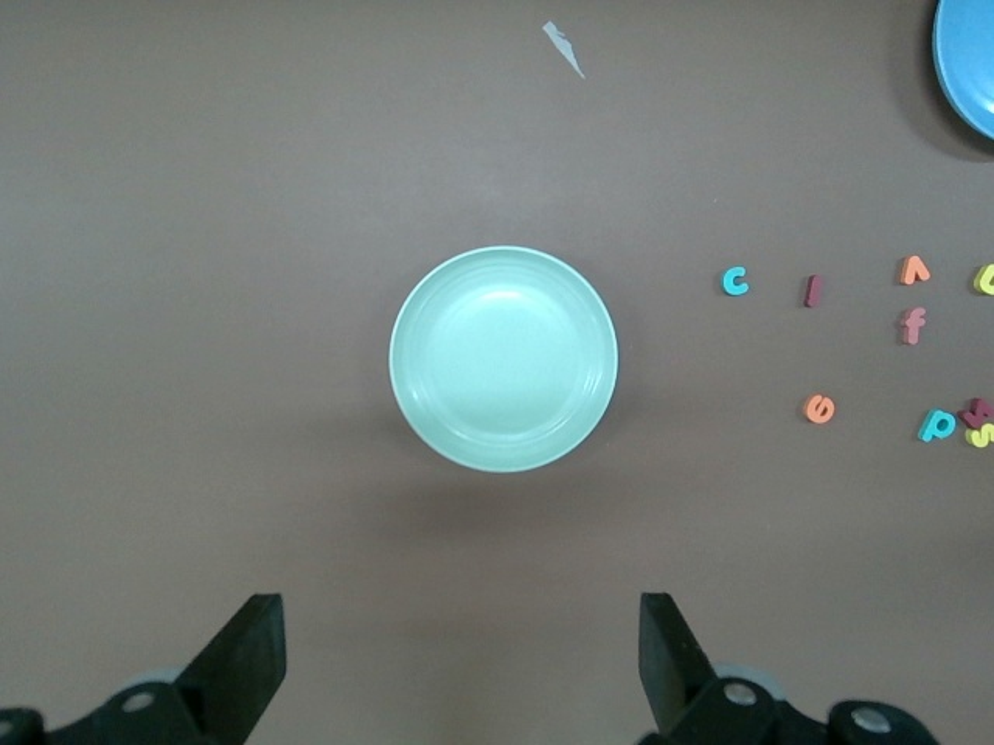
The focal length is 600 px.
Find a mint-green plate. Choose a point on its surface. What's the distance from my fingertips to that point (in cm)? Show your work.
Where the fingertips would meet: pixel (464, 606), depth ~ 16.4 cm
Mint-green plate: pixel (502, 345), depth ~ 53.8 cm
Forward = object depth - fingertip depth = 53.8 - 16.4 = 37.4 cm
Right of the fingertips ~ 1.1 cm
Down from the fingertips ~ -9.3 cm
Total distance = sqrt(forward**2 + right**2 + down**2) = sqrt(37.4**2 + 1.1**2 + (-9.3)**2) = 38.6 cm
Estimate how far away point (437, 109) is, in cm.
51.3
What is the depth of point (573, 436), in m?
0.535
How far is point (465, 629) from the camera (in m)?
0.586
